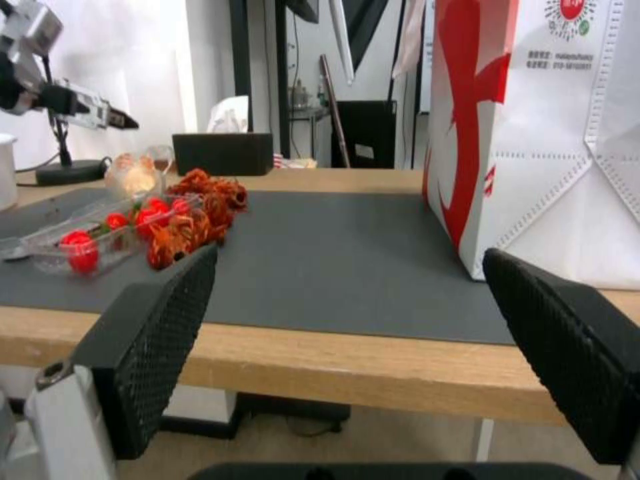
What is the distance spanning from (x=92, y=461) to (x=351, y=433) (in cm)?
115.6

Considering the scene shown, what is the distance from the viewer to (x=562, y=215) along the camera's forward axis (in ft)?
0.966

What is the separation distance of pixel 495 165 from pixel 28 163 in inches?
51.45

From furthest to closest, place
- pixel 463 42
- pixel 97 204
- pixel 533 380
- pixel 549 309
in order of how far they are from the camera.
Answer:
pixel 97 204 → pixel 463 42 → pixel 533 380 → pixel 549 309

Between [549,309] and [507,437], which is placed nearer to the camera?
[549,309]

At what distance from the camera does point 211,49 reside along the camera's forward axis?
941 mm

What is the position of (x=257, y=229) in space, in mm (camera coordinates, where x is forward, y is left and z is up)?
(470, 92, 13)

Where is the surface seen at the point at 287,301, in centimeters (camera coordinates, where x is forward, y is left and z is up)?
(30.2, 3.1, -4.2)

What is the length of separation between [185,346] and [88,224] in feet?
1.498

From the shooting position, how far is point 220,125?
828 mm

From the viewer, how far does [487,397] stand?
0.207 meters

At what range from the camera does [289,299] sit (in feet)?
1.005

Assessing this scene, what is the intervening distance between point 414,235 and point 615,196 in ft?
0.664

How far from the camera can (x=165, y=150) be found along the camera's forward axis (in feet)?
2.845

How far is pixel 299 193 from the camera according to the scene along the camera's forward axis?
0.646m

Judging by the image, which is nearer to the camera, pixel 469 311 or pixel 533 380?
pixel 533 380

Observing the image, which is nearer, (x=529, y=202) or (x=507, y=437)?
(x=529, y=202)

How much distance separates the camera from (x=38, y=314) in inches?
11.46

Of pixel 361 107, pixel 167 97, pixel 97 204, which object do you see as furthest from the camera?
pixel 361 107

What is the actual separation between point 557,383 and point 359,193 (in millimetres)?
558

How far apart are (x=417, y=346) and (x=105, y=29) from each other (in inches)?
40.47

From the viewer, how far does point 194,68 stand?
2.840 ft

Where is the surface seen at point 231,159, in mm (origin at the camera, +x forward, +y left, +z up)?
(797, 222, 152)
